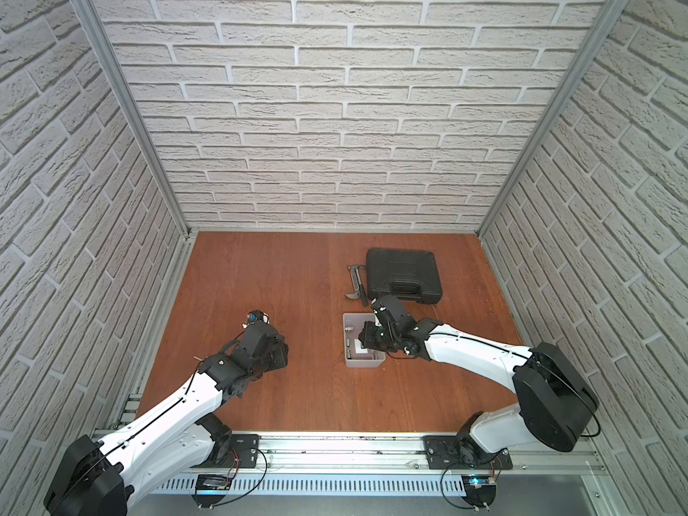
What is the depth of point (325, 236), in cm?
122.4
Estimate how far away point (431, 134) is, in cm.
96.3
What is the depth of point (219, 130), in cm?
95.3
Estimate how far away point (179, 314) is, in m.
1.00
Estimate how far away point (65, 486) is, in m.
0.41
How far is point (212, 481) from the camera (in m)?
0.72
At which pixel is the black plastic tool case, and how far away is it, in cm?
(392, 274), 103.8 cm
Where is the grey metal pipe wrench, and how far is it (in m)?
(360, 293), 1.038 m
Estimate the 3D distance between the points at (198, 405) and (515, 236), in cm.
109.0
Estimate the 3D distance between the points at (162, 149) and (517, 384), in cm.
110.0
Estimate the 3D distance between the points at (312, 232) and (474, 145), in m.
0.64
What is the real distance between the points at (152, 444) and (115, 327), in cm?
51.3
